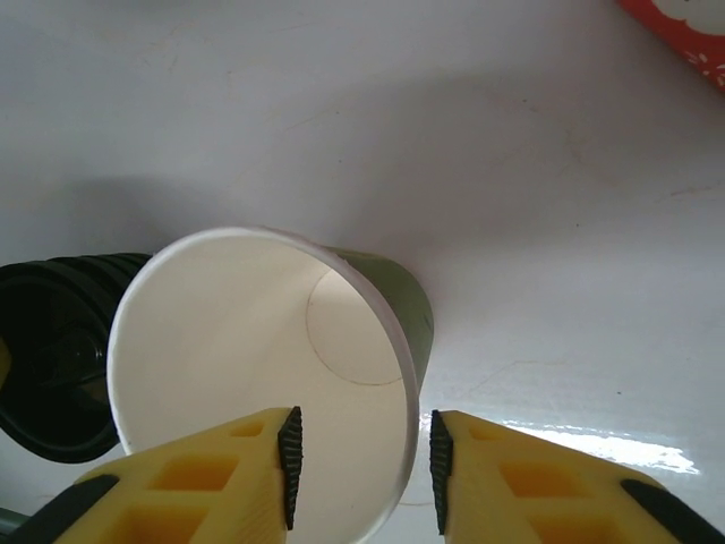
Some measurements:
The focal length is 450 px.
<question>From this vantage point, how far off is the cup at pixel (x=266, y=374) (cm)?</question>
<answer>18.3</answer>
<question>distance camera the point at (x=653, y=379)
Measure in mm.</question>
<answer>178</answer>
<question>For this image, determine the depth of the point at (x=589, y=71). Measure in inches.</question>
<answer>6.9</answer>
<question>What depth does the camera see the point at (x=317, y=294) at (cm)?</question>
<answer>21.6</answer>
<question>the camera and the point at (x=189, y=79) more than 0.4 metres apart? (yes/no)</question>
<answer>no</answer>
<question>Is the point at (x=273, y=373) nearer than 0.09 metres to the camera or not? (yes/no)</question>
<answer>no</answer>
